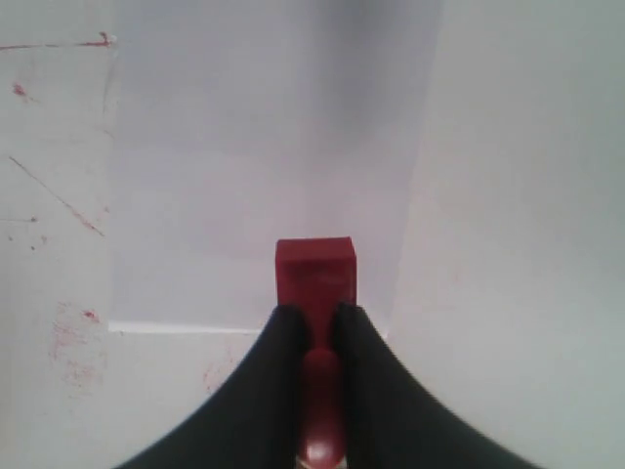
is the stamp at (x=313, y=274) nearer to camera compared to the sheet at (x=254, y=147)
yep
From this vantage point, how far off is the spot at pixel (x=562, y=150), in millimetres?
169 millimetres
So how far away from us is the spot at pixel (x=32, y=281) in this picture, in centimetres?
17.1 centimetres
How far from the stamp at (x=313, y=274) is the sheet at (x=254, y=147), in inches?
2.5 inches
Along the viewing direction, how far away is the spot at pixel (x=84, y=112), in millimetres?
154 millimetres
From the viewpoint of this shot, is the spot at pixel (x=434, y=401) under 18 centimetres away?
yep
